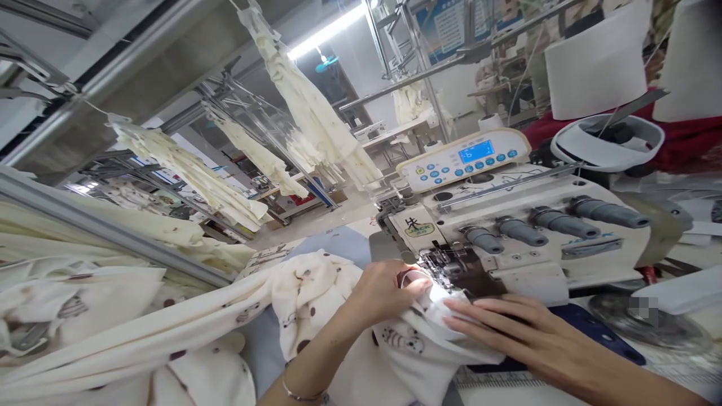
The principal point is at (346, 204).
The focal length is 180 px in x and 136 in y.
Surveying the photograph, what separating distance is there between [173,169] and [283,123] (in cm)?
179.2

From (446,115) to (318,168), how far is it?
185.5cm

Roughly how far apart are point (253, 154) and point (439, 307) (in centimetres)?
153.5

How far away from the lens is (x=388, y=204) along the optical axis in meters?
0.198

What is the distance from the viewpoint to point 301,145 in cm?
260.9

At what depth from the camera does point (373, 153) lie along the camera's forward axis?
7.501 ft

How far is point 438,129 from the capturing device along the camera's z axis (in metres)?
2.053

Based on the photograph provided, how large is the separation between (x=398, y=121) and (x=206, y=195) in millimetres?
2565

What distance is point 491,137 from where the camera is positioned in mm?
218

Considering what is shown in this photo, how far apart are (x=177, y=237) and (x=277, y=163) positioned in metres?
0.989

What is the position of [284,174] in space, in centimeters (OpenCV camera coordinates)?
(-53.4, -34.0, 154.0)

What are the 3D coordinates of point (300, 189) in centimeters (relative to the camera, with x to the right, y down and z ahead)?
(-42.1, -17.2, 166.6)

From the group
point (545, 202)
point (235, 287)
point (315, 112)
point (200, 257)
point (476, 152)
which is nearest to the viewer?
point (545, 202)

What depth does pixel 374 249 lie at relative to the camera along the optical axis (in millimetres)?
358

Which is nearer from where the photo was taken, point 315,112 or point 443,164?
point 443,164

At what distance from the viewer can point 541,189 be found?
0.189m

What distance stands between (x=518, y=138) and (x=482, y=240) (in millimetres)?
176

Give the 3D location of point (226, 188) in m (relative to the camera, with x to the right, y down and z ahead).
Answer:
(-0.759, -0.125, 1.126)

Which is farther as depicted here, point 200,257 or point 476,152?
point 200,257

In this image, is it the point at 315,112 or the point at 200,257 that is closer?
the point at 200,257

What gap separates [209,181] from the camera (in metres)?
1.090

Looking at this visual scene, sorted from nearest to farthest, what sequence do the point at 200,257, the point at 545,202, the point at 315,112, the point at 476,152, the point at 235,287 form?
the point at 545,202 → the point at 476,152 → the point at 235,287 → the point at 200,257 → the point at 315,112

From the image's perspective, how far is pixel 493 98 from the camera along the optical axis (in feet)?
6.222
